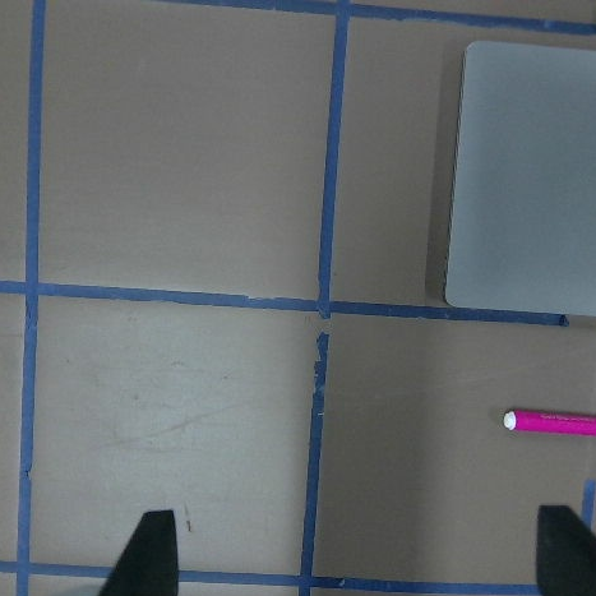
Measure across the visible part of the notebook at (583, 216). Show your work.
Actual size ≈ 21.2 cm
Edge pixels: (577, 315), (595, 51)
Size in the image = √((595 − 577)² + (315 − 51)²) = 265 px
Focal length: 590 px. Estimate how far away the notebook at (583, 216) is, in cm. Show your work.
Distance = focal length × actual size / size in the image = 590 × 21.2 / 265 = 47.2 cm
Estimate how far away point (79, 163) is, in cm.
47.7
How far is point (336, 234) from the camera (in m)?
0.487
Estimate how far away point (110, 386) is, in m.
0.493
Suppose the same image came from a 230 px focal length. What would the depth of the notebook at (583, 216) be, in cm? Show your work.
Distance = focal length × actual size / size in the image = 230 × 21.2 / 265 = 18.4 cm
